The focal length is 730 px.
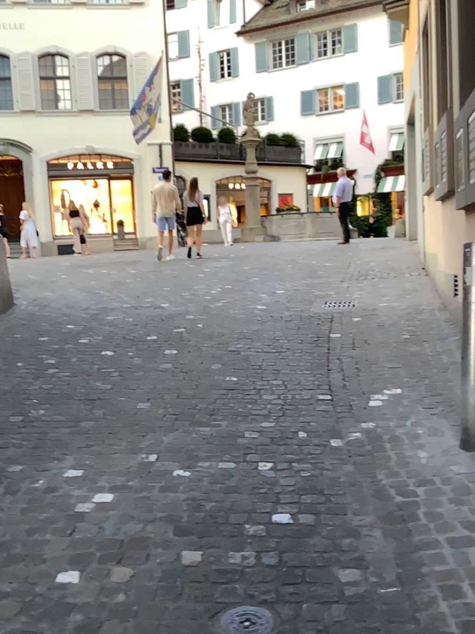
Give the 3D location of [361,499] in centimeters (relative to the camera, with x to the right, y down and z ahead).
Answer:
(56, 82, 330)

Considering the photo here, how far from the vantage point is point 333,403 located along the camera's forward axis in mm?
4656

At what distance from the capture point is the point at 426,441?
3.93m

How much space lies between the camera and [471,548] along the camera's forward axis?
111 inches

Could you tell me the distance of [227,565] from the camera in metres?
2.79

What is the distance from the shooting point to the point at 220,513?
321cm

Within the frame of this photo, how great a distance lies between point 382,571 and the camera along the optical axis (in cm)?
270

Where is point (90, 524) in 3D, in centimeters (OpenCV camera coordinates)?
(-64, 90, 313)

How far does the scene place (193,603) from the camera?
2.55 meters

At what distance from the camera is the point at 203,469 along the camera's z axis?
370 centimetres

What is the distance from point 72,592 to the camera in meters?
2.62

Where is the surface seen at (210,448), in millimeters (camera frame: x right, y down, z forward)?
(-150, 718, 3986)
